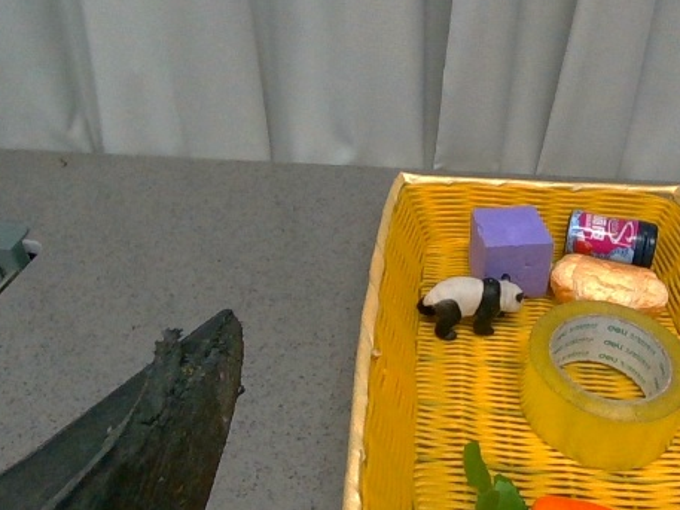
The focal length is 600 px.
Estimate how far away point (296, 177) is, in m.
0.701
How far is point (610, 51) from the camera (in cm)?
62.9
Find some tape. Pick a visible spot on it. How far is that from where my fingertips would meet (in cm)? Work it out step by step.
Where the fingertips would meet: pixel (489, 330), depth ≈ 10.2 cm
Tape: pixel (606, 433), depth ≈ 36.8 cm
Ahead = object depth - fingertip depth = 36.8 - 10.2 = 26.6 cm
Right of the fingertips ≈ 10.0 cm
Down from the fingertips ≈ 11.3 cm
Straight-line distance = sqrt(ahead^2 + right^2 + down^2) = sqrt(26.6^2 + 10.0^2 + 11.3^2) = 30.6 cm
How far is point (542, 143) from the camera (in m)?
0.703
